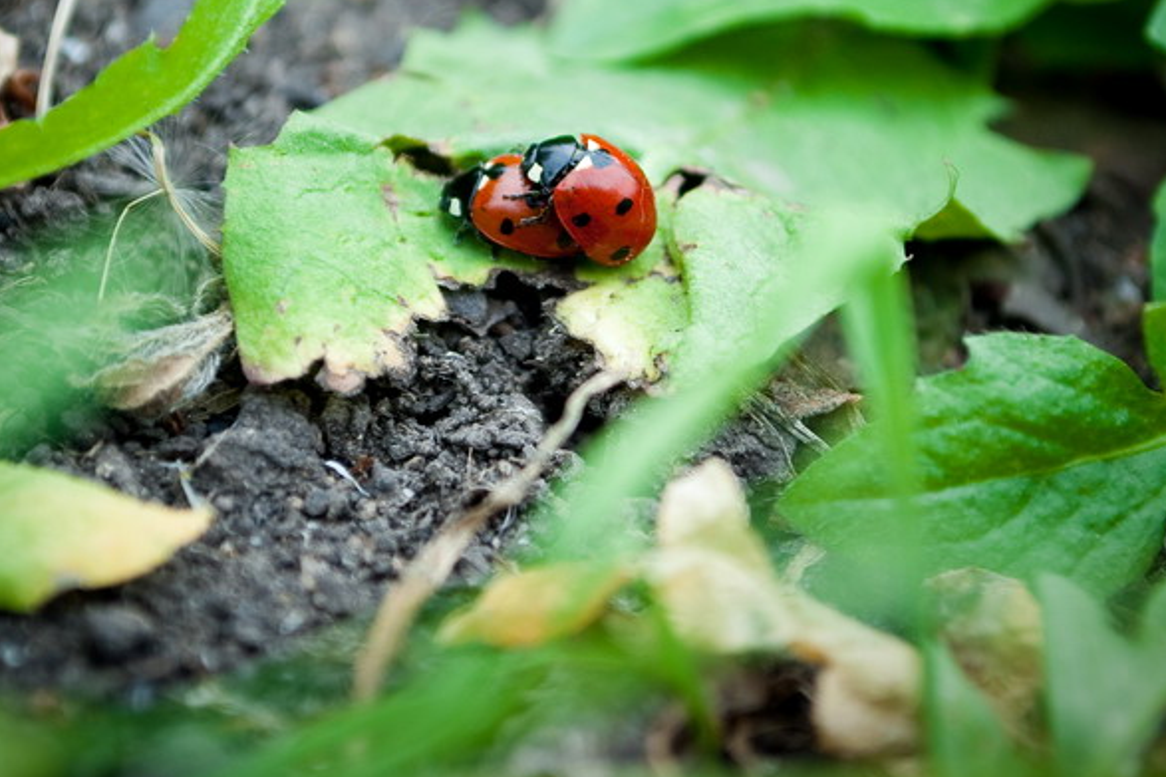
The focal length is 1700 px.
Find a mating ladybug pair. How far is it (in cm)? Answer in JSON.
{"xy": [559, 199], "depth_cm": 7.7}
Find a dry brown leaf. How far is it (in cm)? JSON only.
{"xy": [779, 619], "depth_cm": 6.4}
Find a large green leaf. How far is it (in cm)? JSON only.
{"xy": [696, 110], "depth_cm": 9.2}
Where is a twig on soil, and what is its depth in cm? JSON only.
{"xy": [457, 541], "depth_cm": 6.9}
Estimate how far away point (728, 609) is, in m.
0.064
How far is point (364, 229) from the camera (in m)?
0.078
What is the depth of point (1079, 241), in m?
0.097
